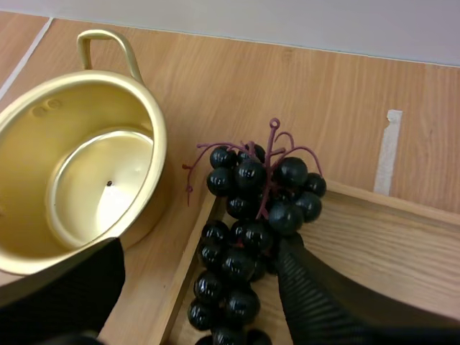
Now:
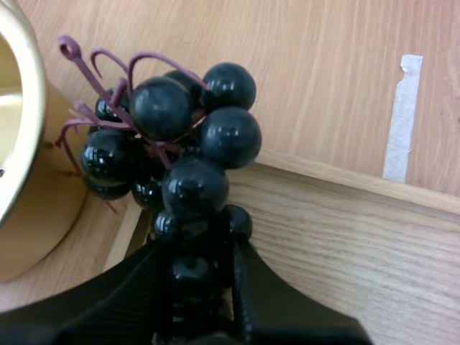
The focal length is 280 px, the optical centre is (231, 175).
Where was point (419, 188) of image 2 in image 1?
[393, 197]
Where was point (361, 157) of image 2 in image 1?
[359, 179]
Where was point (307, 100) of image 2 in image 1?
[321, 139]
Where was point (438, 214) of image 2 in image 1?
[408, 216]
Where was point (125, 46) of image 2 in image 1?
[194, 99]
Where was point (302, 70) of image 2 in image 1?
[318, 119]
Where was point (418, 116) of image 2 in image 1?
[399, 151]
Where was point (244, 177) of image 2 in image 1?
hidden
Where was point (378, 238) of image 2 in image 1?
[368, 232]
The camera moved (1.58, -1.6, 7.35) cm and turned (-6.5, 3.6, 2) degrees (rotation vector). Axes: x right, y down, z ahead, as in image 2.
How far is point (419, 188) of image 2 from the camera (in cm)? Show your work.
Match in image 1: (393, 197)
Lens distortion: small
With the camera's turn undone = (393, 197) rotated by (6.5, -3.6, -2) degrees = (370, 160)
Parallax in x = 370 - 419 = -49 px
Pixels from centre = 370 - 231 = 139 px
Depth = (focal length * move right - pixels from centre * move ahead) / parallax = (280 * 1.58 - 139 * 7.35) / (-49) = (442.4 - 1021.65) / (-49) = -579.25 / (-49) = 11.8 cm
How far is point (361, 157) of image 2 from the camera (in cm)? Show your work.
Match in image 1: (359, 179)
Lens distortion: small
With the camera's turn undone = (359, 179) rotated by (6.5, -3.6, -2) degrees = (338, 143)
Parallax in x = 338 - 361 = -23 px
Pixels from centre = 338 - 231 = 107 px
Depth = (focal length * move right - pixels from centre * move ahead) / parallax = (280 * 1.58 - 107 * 7.35) / (-23) = (442.4 - 786.45) / (-23) = -344.05 / (-23) = 15.0 cm
